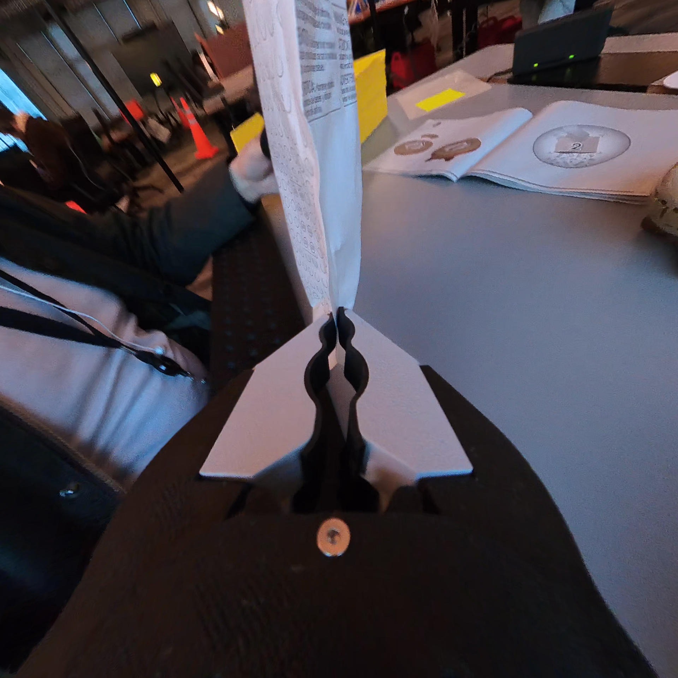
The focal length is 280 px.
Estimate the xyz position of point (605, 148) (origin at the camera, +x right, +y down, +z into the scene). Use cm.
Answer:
(28.8, -20.6, 30.7)

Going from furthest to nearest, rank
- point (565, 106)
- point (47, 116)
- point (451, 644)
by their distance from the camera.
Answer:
1. point (47, 116)
2. point (565, 106)
3. point (451, 644)

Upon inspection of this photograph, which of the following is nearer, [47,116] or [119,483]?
[119,483]

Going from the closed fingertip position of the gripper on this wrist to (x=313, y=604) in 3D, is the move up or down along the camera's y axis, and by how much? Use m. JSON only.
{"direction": "down", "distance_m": 0.053}

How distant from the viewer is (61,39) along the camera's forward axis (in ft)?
14.423

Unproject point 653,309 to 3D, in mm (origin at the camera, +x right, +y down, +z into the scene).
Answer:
(209, -20, 189)

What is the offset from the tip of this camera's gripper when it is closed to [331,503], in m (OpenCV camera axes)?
(-0.003, 0.108, 0.010)

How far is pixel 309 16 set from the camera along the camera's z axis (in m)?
0.089

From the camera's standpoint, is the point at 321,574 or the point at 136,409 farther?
the point at 136,409

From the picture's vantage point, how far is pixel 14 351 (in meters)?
0.240

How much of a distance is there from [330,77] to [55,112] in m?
7.389

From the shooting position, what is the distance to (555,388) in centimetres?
17.8

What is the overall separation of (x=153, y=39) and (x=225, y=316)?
6835 millimetres

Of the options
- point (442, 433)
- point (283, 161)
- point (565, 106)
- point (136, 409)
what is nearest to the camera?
point (442, 433)

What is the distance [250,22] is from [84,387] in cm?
30.7

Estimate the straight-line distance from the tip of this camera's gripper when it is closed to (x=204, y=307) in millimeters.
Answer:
364

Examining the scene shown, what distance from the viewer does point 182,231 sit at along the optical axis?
1.366 ft

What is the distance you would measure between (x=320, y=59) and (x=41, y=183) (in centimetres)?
314.5

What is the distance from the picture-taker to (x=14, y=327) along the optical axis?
24.4cm

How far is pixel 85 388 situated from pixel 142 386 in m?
0.046

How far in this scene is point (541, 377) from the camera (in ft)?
0.609

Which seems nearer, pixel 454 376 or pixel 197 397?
pixel 454 376

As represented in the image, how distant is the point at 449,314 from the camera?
0.240 m

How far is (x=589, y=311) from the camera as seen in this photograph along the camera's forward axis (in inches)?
7.96

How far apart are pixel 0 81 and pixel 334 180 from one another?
24.633 ft

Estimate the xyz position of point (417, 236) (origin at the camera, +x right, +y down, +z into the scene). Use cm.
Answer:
(8.9, -11.7, 32.3)

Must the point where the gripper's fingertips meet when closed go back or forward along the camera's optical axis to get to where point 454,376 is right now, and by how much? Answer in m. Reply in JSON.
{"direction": "forward", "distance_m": 0.051}
